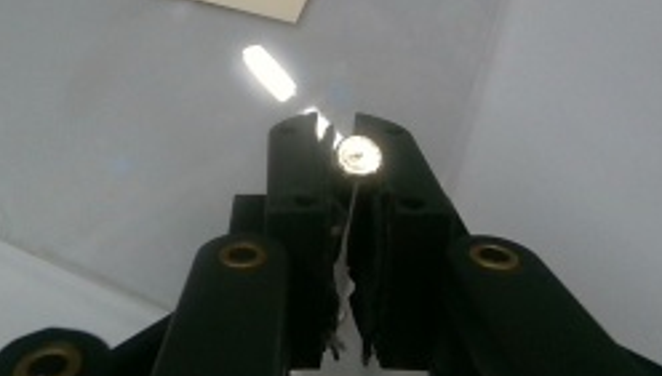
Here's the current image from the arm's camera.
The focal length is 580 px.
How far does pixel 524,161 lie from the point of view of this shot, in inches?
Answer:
6.1 inches
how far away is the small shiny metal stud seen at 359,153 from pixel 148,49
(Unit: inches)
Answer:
3.9 inches
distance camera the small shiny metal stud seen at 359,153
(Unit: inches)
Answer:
3.6 inches
